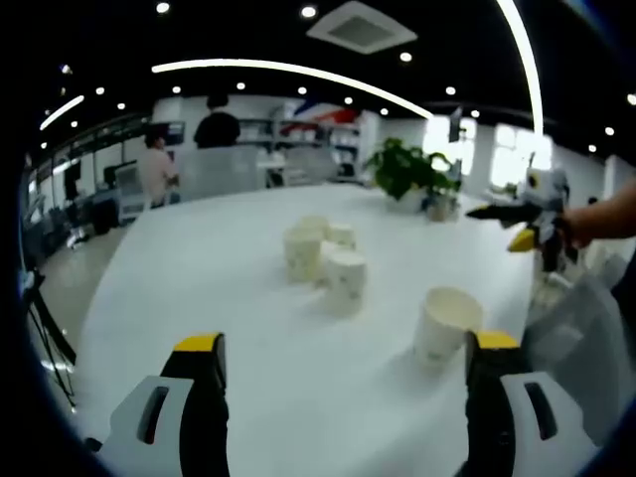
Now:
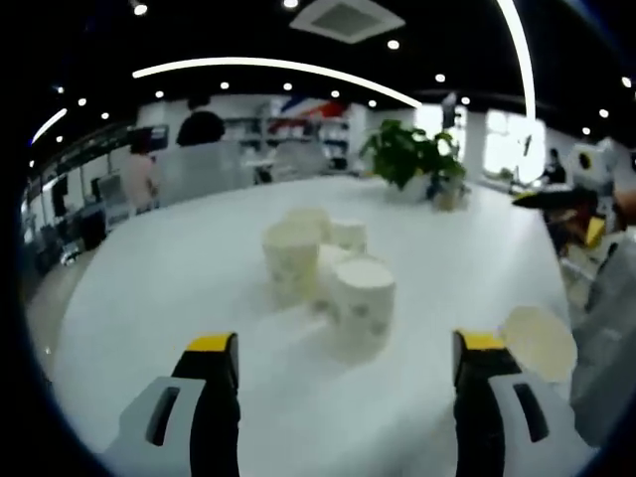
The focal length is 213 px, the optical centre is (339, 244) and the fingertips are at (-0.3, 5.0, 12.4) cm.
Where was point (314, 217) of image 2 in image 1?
[318, 223]
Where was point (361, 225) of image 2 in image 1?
[351, 229]
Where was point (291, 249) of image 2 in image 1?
[302, 243]
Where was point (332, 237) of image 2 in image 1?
[330, 236]
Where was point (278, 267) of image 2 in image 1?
[293, 256]
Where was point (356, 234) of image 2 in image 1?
[348, 235]
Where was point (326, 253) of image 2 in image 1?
[325, 247]
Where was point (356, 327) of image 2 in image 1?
[341, 294]
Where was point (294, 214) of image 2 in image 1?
[306, 219]
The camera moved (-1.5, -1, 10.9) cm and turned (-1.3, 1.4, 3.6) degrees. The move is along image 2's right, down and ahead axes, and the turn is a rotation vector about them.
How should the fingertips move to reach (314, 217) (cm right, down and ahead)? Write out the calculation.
In image 1: (318, 223)
Lens distortion: small
Corrected for the turn = (318, 223) rotated by (1.3, -1.4, -3.6) degrees = (311, 220)
Parallax in x = 311 - 314 = -3 px, too small to triangulate
Depth by eye ≈ 28.7 cm
Right of the camera ≈ -3.5 cm
Down from the camera ≈ -3.8 cm
From the fingertips = (right, down, depth) - fingertips = (-3.5, -3.8, 28.7) - (-0.3, 5.0, 12.4) = (-3.2, -8.8, 16.3) cm
Between the fingers? no
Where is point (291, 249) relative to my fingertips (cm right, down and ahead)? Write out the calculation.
In image 1: (302, 243)
Lens distortion: small
Corrected for the turn = (302, 243) rotated by (1.3, -1.4, -3.6) degrees = (296, 241)
Parallax in y = 241 - 249 = -8 px, too small to triangulate
Depth by eye ≈ 21.2 cm
Right of the camera = (x - centre x) * depth / focal length = (291 - 339) * 21.2 / 213 = -4.8 cm
Down from the camera = (y - centre y) * depth / focal length = (249 - 244) * 21.2 / 213 = 0.5 cm
From the fingertips = (right, down, depth) - fingertips = (-4.8, 0.5, 21.2) - (-0.3, 5.0, 12.4) = (-4.5, -4.5, 8.8) cm
Between the fingers? no
